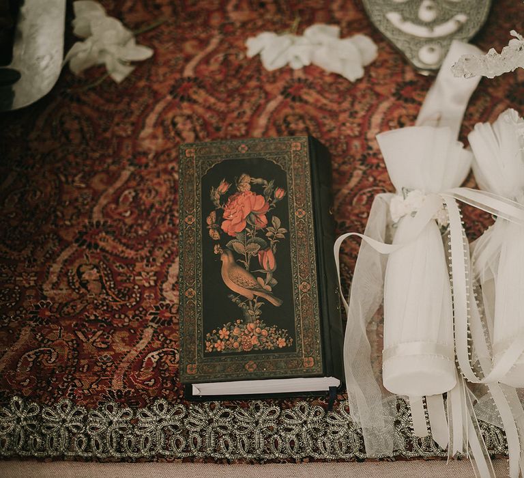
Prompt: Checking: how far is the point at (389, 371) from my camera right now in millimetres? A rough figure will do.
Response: 697 mm.

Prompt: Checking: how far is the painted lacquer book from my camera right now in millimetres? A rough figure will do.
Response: 736 mm.

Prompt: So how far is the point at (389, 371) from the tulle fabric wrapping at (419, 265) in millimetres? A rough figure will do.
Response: 84 mm.

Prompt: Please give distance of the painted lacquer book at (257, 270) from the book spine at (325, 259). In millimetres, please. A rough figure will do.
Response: 55 mm.

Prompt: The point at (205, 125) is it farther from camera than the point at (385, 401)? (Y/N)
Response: Y.

